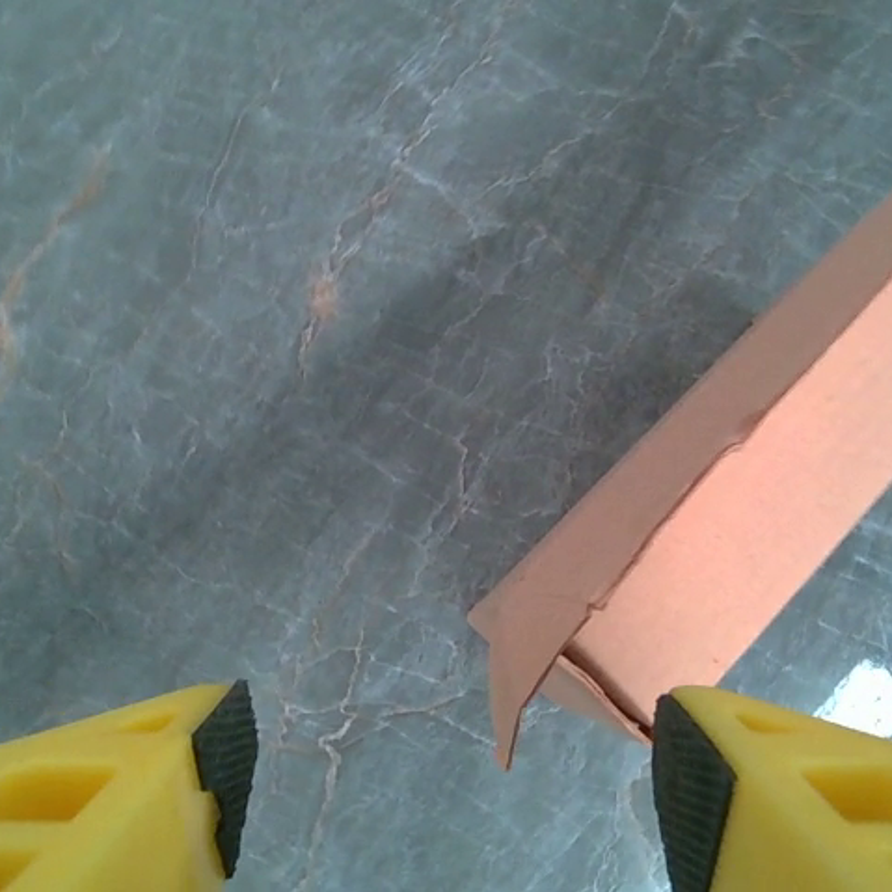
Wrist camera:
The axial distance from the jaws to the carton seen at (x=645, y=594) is 47 millimeters.
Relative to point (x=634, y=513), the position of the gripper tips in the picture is lower.
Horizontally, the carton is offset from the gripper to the right.
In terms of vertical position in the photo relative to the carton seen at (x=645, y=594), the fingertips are further down.
